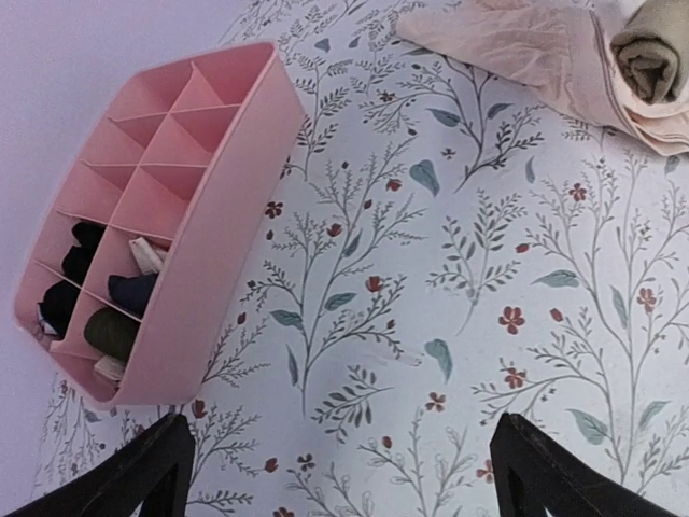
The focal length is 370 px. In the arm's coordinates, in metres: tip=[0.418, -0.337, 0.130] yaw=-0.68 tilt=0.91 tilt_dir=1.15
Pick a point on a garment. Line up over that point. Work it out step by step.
Garment: pixel (111, 331)
Where the gripper would land: (408, 421)
Error right in the image ≈ -0.204 m
Error up in the image ≈ 0.051 m
Image right, in the arm's axes = (cos(yaw), sin(yaw)) = (cos(-0.68), sin(-0.68)) = (0.778, -0.629)
Image up, in the arm's axes = (-sin(yaw), cos(yaw)) = (0.629, 0.778)
Move = error right × image right + error up × image up = -0.204 × (0.778, -0.629) + 0.051 × (0.629, 0.778) = (-0.127, 0.168) m
Target = tip + move = (0.418, -0.337) + (-0.127, 0.168) = (0.291, -0.169) m
Length of the move = √((-0.127)² + 0.168²) = 0.211 m
Lined up before moving (within 0.02 m)? 0.211 ≥ 0.02, so no
